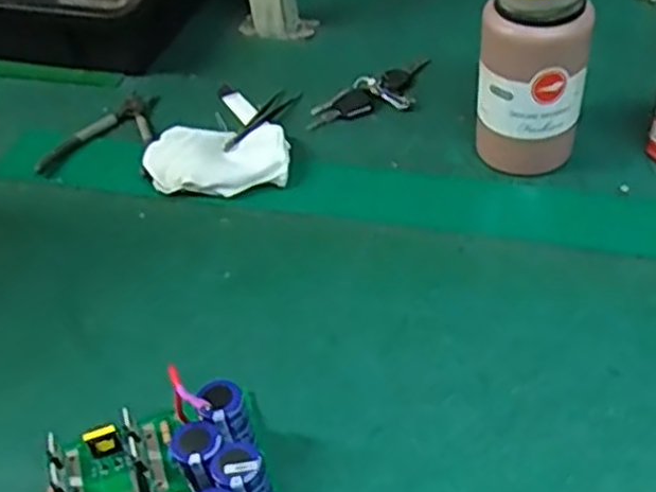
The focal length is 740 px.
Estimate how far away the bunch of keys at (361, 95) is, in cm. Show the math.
Endpoints: (309, 129), (429, 61)
Real span: about 14.0 cm
Span in the image = sqrt((429 - 309)^2 + (129 - 61)^2) = 138 px
Depth = focal length * real span / span in the image = 740 * 14.0 / 138 = 75.1 cm
